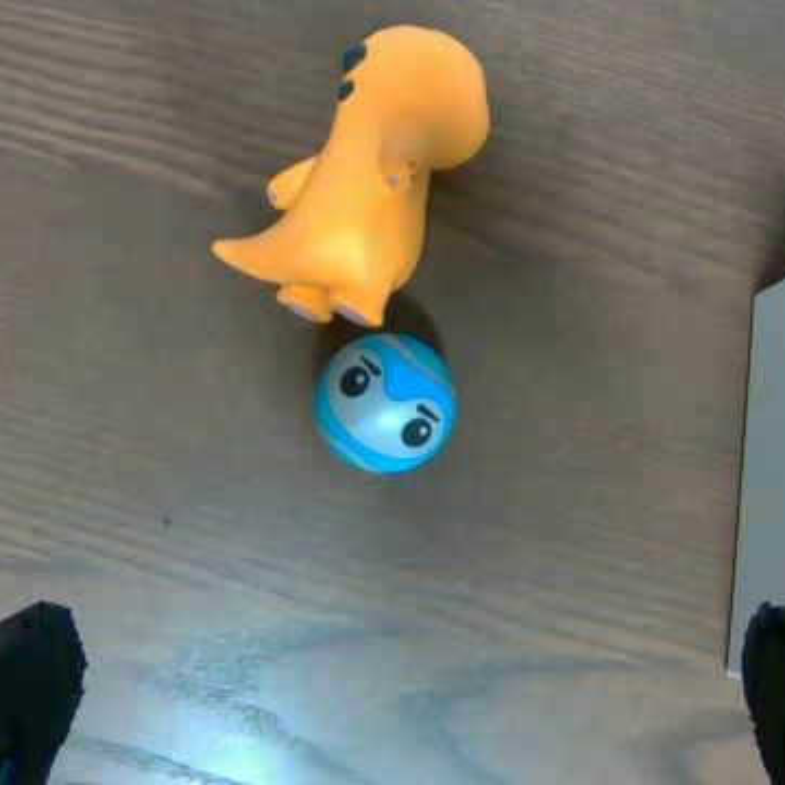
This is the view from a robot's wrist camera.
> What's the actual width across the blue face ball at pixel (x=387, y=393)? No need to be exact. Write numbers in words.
Six centimetres
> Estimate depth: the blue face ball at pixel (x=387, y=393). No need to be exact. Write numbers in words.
Twenty-seven centimetres
